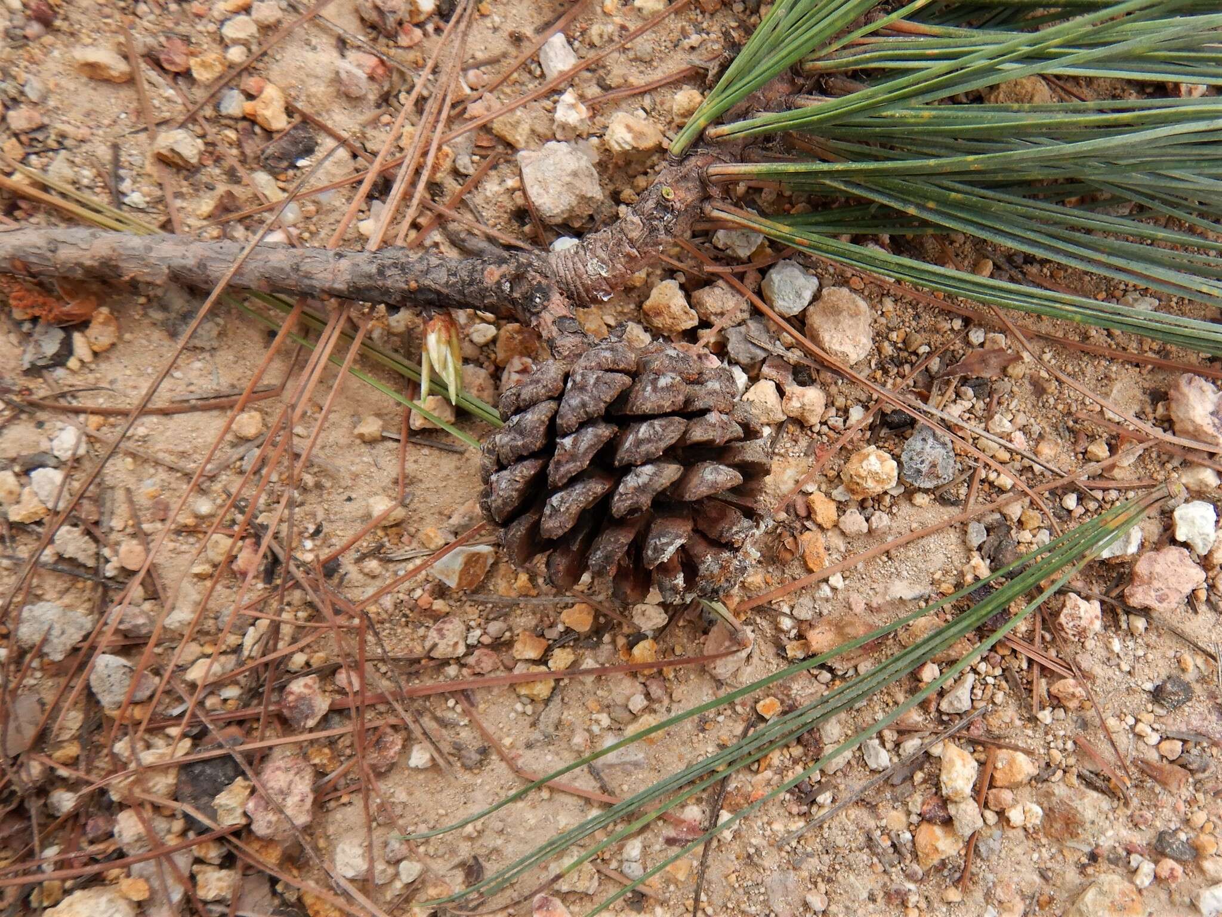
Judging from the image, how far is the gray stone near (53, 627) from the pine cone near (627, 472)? Around 14.9 centimeters, point to point.
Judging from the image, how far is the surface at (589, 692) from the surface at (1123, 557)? Around 14.4 centimeters, point to point.
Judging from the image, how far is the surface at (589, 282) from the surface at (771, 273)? Around 5.2 centimeters, point to point.
